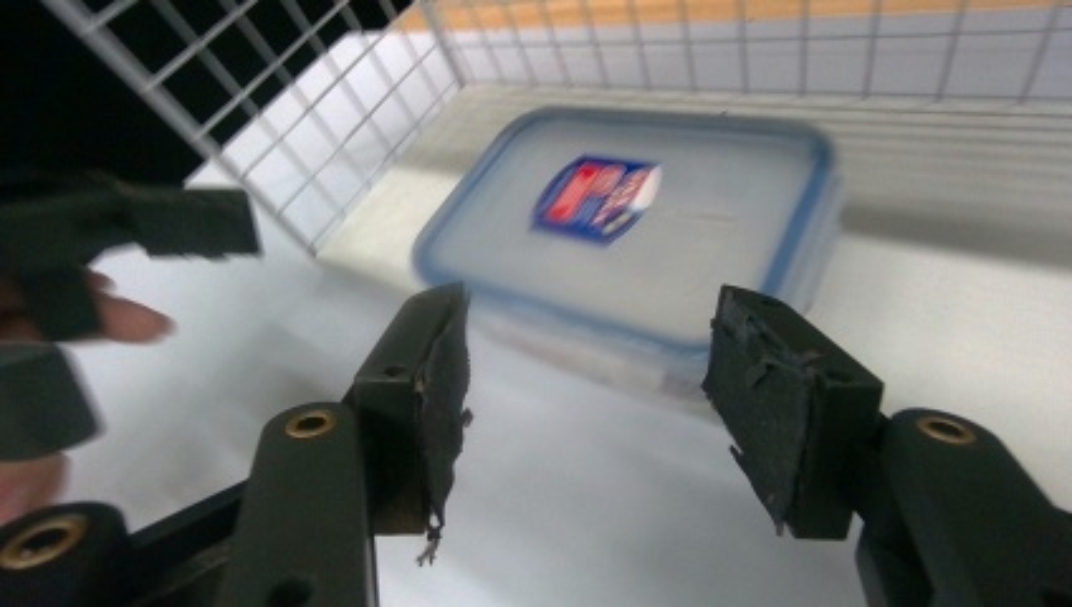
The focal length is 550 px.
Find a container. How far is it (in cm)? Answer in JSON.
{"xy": [633, 228], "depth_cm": 16.3}
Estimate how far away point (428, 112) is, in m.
0.347
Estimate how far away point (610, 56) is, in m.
0.316
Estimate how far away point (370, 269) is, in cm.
28.2
